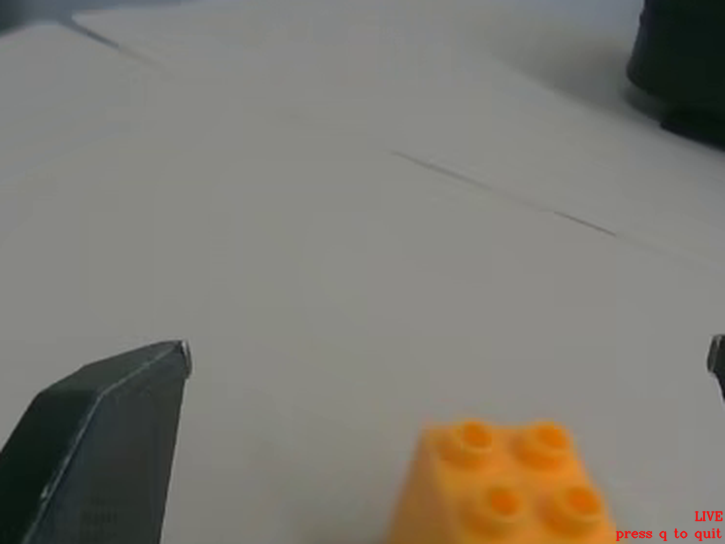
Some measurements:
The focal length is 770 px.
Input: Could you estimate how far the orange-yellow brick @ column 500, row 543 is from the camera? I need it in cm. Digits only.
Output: 12.2
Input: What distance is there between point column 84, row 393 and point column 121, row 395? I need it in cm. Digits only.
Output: 0.4
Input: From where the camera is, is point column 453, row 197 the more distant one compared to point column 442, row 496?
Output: yes
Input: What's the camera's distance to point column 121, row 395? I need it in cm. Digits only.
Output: 7.8
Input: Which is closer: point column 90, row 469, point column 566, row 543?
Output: point column 90, row 469
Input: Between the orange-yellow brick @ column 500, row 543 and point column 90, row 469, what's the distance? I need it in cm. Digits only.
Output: 7.6
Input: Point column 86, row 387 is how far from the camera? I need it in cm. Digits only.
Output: 7.6
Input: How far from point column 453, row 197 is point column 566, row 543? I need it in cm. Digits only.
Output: 19.8
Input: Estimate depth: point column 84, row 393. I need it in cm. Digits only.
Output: 7.4
